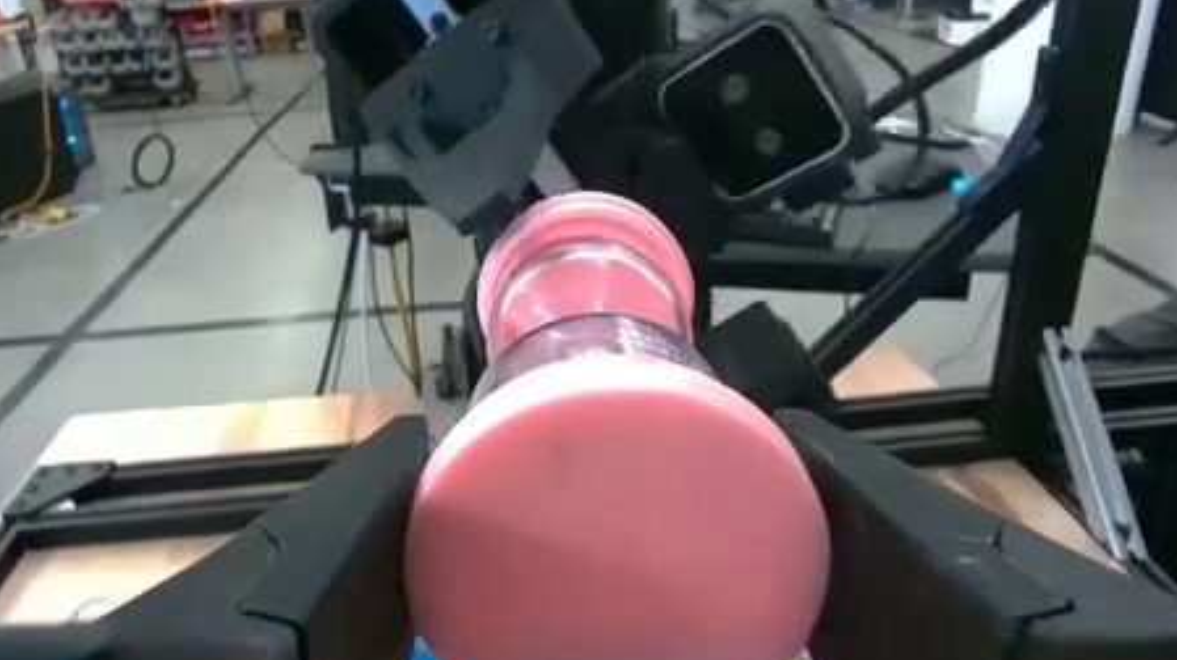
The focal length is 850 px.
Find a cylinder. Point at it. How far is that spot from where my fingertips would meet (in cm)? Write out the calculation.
Where the fingertips would meet: pixel (605, 447), depth ≈ 11.0 cm
Cylinder: pixel (614, 506), depth ≈ 8.0 cm
Forward = object depth - fingertip depth = 8.0 - 11.0 = -3.0 cm
Right of the fingertips ≈ -0.2 cm
Down from the fingertips ≈ 0.1 cm
Total distance = √(forward² + right² + down²) = √((-3.0)² + (-0.2)² + 0.1²) = 3.0 cm
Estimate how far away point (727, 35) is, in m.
0.23
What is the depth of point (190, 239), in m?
3.52
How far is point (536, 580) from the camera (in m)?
0.08
